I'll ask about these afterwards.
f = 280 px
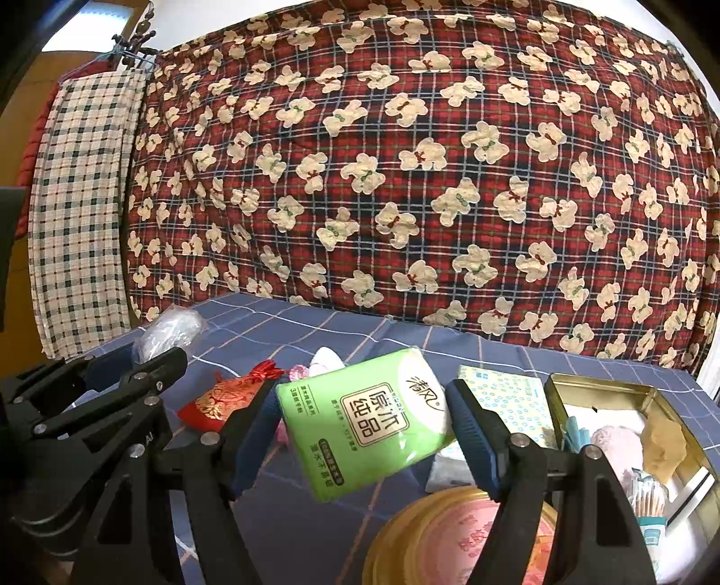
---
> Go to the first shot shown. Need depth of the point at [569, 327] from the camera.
41.3 cm
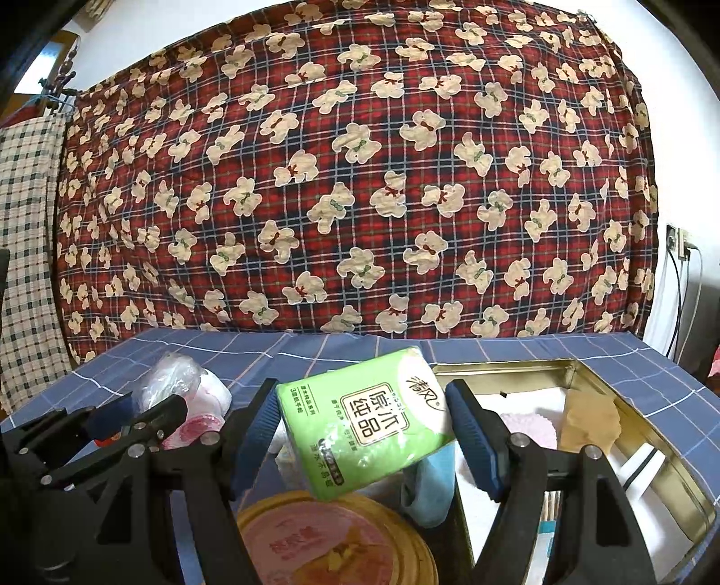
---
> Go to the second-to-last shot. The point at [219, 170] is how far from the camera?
48.5 cm
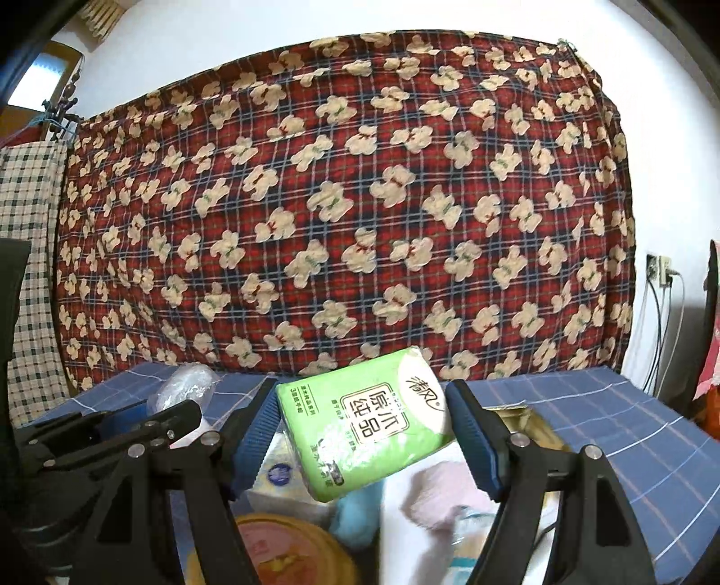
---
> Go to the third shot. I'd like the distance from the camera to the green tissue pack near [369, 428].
9.8 cm
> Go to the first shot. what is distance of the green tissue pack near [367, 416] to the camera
10.0 cm
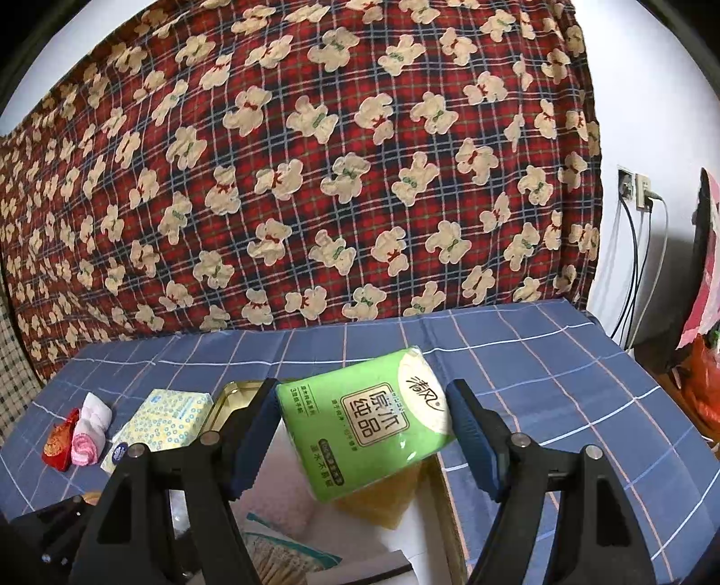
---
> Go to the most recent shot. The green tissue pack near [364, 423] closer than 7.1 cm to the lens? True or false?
false
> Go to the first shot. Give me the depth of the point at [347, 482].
8.5 cm
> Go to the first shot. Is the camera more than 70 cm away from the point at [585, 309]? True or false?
false
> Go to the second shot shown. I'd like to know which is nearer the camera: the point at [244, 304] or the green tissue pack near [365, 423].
the green tissue pack near [365, 423]
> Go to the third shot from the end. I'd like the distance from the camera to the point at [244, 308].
48.4 cm
